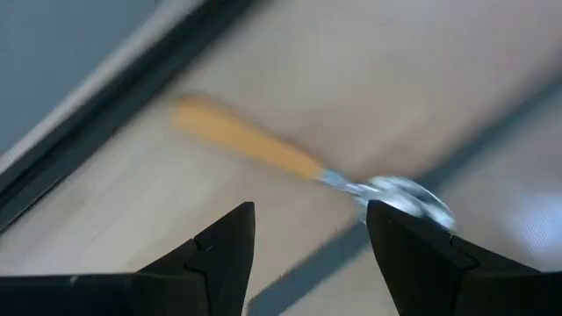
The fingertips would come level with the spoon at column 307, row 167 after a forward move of 6.8 centimeters.
